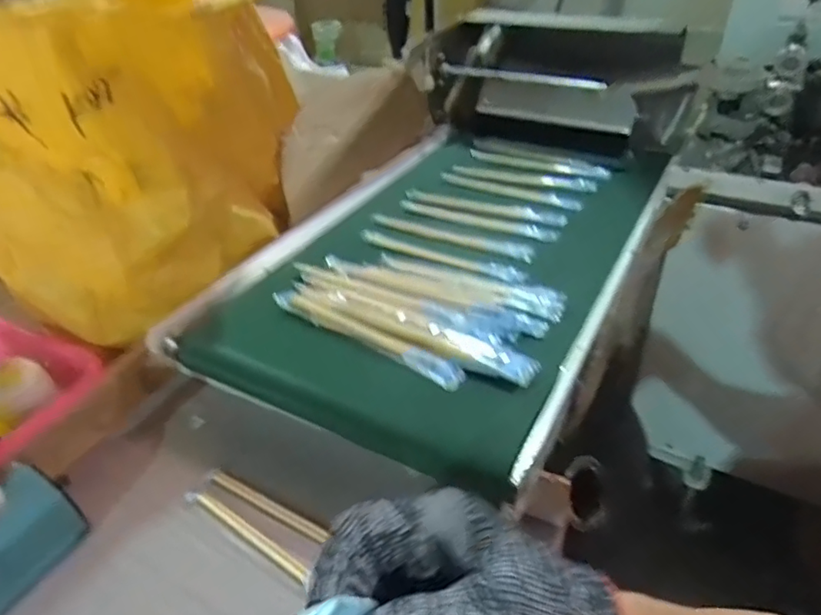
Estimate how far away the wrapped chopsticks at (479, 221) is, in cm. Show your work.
Opposite edges: (400, 204), (557, 237)
Real size ≈ 22.2 cm
Size in pixels = √((557 - 400)² + (237 - 204)²) = 160 px
Focal length ≈ 570 px
Depth = focal length · real size / size in pixels = 570 · 22.2 / 160 = 79.1 cm
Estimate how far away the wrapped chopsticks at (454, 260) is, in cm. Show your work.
Opposite edges: (362, 236), (527, 279)
Real size ≈ 21.4 cm
Size in pixels = √((527 - 362)² + (279 - 236)²) = 171 px
Depth = focal length · real size / size in pixels = 570 · 21.4 / 171 = 71.3 cm
